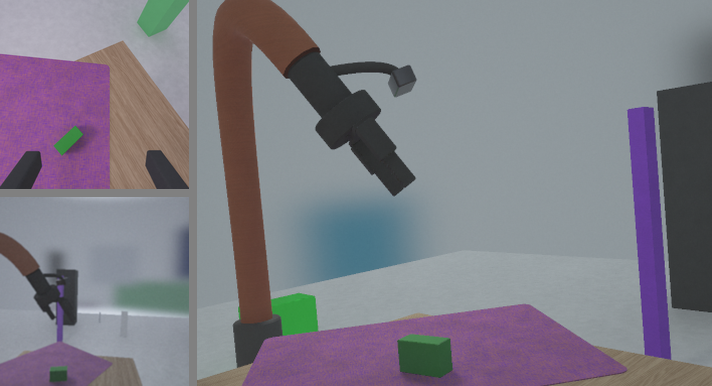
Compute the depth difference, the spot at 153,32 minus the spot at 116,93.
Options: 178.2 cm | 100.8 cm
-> 100.8 cm
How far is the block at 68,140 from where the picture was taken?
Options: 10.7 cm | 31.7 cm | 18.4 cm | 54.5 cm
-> 31.7 cm
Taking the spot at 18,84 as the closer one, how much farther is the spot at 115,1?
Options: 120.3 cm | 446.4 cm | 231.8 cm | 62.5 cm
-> 120.3 cm
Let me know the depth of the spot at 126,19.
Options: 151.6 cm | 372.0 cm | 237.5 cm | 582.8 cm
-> 151.6 cm
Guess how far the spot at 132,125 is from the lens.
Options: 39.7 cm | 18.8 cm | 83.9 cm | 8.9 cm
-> 39.7 cm
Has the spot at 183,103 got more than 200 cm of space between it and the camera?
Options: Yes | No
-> No
